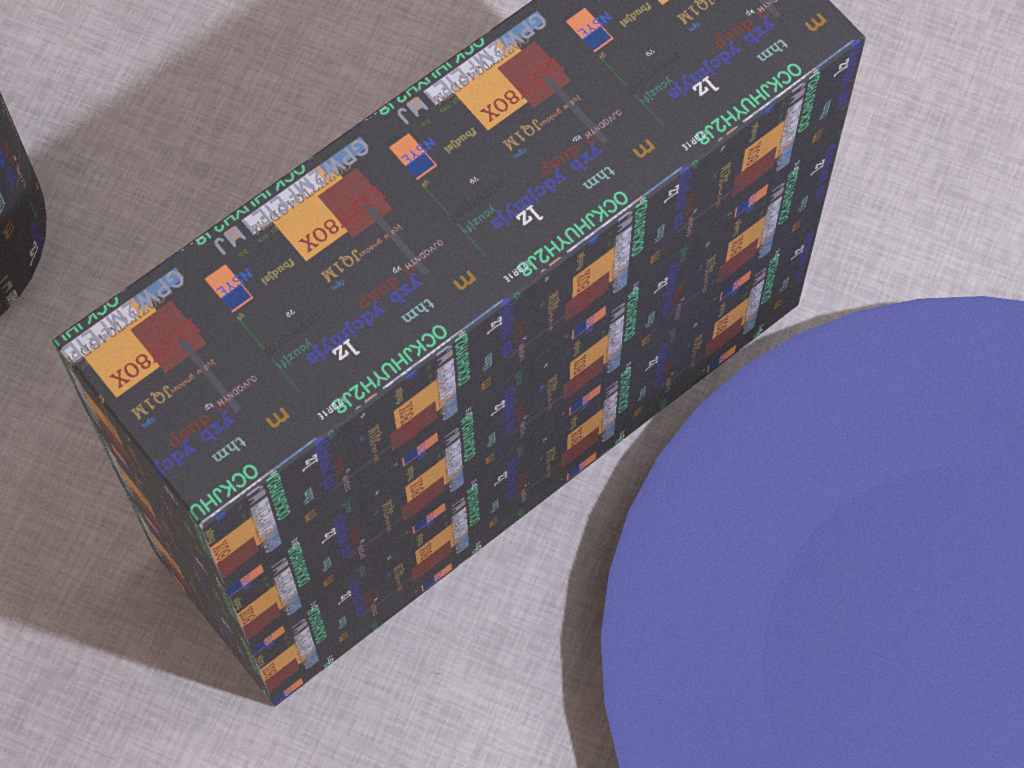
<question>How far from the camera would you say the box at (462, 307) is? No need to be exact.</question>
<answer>57 cm</answer>
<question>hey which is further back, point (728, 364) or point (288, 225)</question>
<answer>point (728, 364)</answer>
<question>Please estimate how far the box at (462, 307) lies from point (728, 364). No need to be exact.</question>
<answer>19 cm</answer>
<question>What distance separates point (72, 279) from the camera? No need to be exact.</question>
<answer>75 cm</answer>
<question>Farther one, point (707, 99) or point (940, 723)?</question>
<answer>point (940, 723)</answer>
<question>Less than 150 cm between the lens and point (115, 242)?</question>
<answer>yes</answer>
